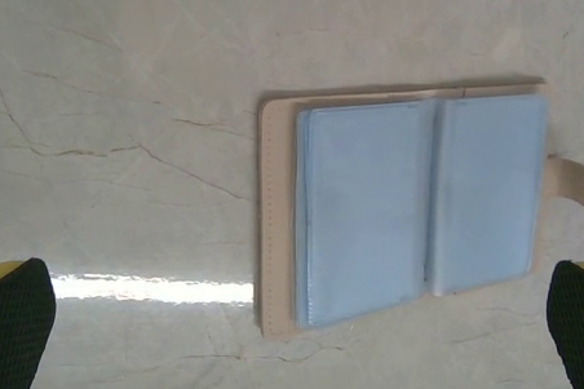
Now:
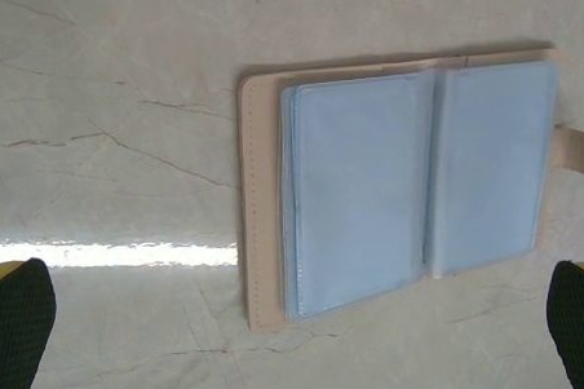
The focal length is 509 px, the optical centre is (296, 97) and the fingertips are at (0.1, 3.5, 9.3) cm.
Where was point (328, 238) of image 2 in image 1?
[337, 251]
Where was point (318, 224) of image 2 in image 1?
[328, 238]
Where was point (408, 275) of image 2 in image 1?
[411, 292]
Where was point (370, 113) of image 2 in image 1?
[376, 136]
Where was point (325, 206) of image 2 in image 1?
[335, 220]
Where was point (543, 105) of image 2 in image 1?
[535, 135]
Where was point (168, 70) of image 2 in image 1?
[198, 93]
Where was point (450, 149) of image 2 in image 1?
[449, 173]
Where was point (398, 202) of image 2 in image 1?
[401, 221]
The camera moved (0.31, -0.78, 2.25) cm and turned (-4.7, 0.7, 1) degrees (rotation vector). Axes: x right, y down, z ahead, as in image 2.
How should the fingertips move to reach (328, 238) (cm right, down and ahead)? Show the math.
Same point in image 1: (337, 251)
Lens distortion: small
Corrected for the turn = (337, 251) rotated by (4.7, -0.7, -1) degrees = (332, 206)
Disparity in y = 206 - 238 = -32 px
Pixels from centre = 206 - 97 = 109 px
Depth = (focal length * move down - pixels from centre * move ahead) / disparity = (509 * (-0.78) - 109 * 2.25) / (-32) = (-397.02 - 245.25) / (-32) = -642.27 / (-32) = 20.1 cm
Right of the camera = (x - centre x) * depth / focal length = (328 - 296) * 20.1 / 509 = 1.3 cm
Down from the camera = (y - centre y) * depth / focal length = (238 - 97) * 20.1 / 509 = 5.6 cm
From the fingertips = (right, down, depth) - fingertips = (1.3, 5.6, 20.1) - (0.1, 3.5, 9.3) = (1.2, 2.1, 10.8) cm
If I closed now, would that point be between the fingertips? no
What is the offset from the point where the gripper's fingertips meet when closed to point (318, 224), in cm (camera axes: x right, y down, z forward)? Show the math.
Same point in image 1: (328, 238)
Lens distortion: small
Corrected for the turn = (328, 238) rotated by (4.7, -0.7, -1) degrees = (323, 193)
Disparity in y = 193 - 224 = -31 px
Pixels from centre = 193 - 97 = 96 px
Depth = (focal length * move down - pixels from centre * move ahead) / disparity = (509 * (-0.78) - 96 * 2.25) / (-31) = (-397.02 - 216) / (-31) = -613.02 / (-31) = 19.8 cm
Right of the camera = (x - centre x) * depth / focal length = (318 - 296) * 19.8 / 509 = 0.9 cm
Down from the camera = (y - centre y) * depth / focal length = (224 - 97) * 19.8 / 509 = 4.9 cm
From the fingertips = (right, down, depth) - fingertips = (0.9, 4.9, 19.8) - (0.1, 3.5, 9.3) = (0.8, 1.4, 10.5) cm
If I closed now, would that point be between the fingertips? no
